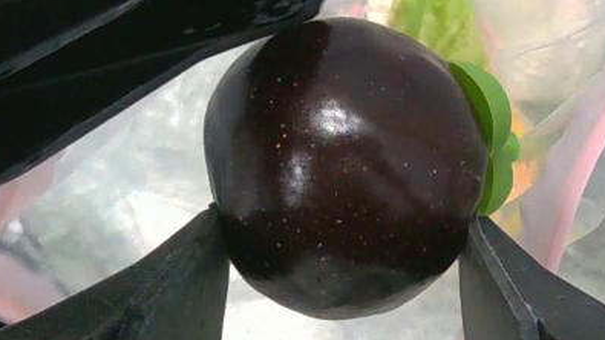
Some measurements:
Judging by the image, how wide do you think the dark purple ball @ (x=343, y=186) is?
approx. 58 mm

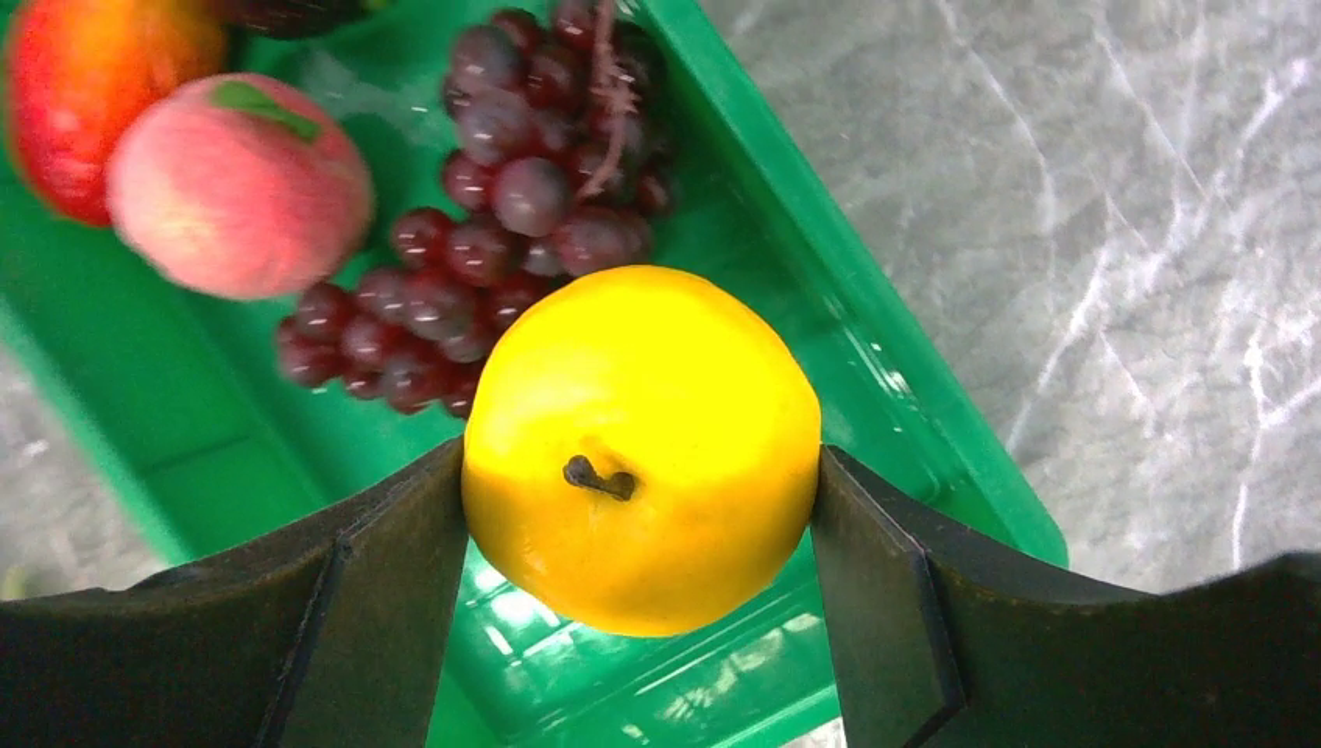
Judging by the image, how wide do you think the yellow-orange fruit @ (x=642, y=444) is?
approx. 68 mm

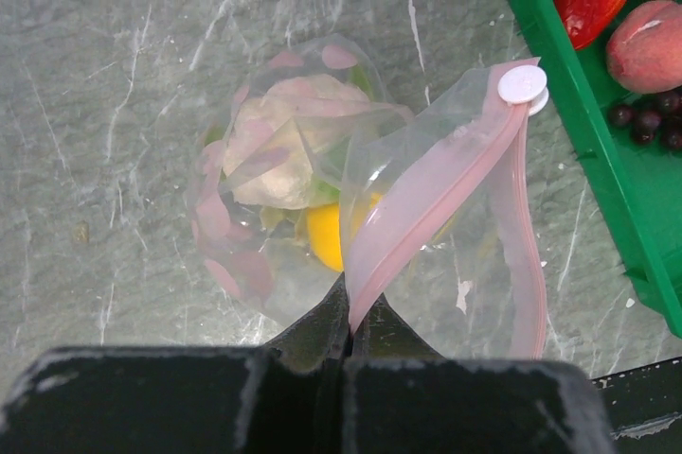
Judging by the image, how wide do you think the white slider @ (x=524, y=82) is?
approx. 16 mm

